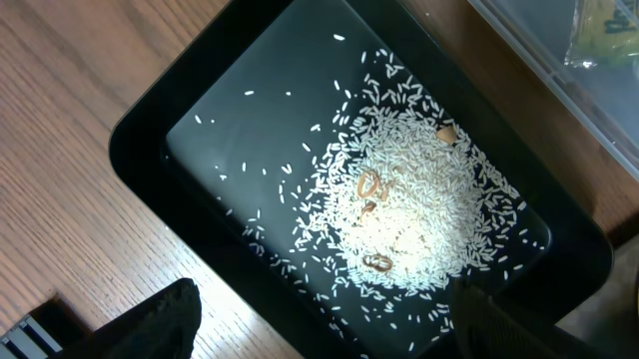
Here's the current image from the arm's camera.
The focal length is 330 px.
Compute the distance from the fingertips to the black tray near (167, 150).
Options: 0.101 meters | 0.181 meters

0.181 meters

